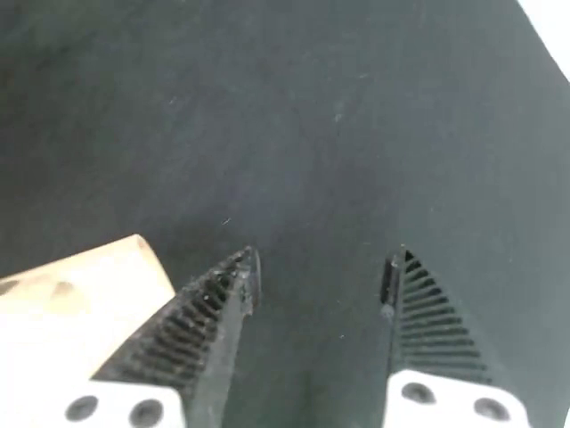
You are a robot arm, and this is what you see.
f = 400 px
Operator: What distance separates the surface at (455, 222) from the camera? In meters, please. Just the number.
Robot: 0.291
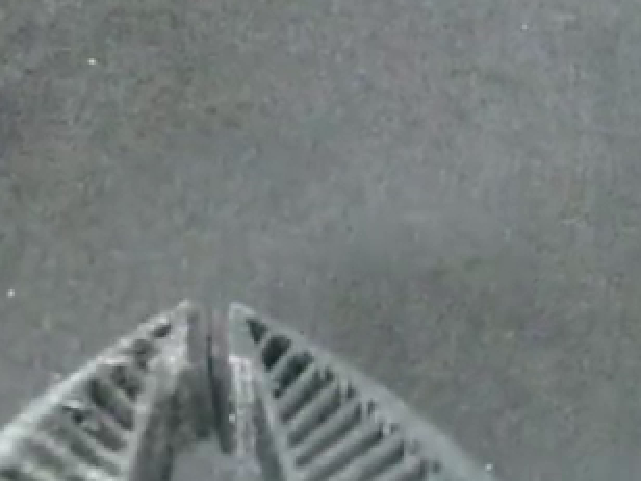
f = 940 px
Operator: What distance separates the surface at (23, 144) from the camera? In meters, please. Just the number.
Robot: 0.167
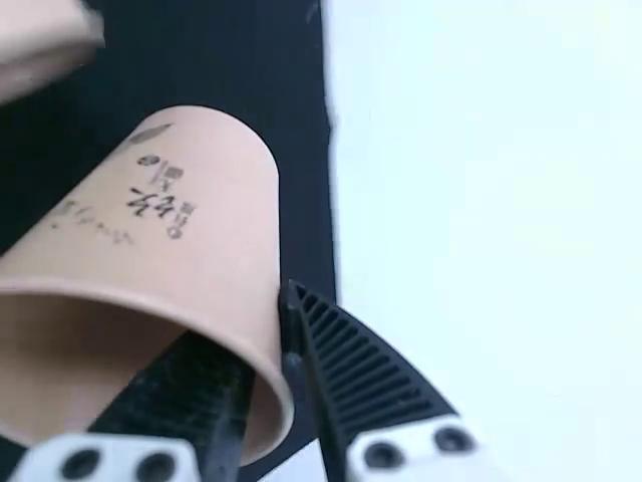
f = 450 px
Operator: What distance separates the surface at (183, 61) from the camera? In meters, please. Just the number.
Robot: 0.302
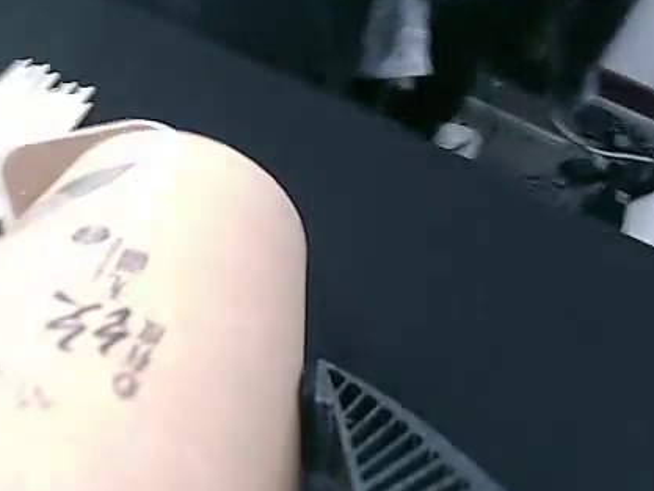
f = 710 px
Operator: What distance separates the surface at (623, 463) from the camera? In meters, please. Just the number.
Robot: 0.423
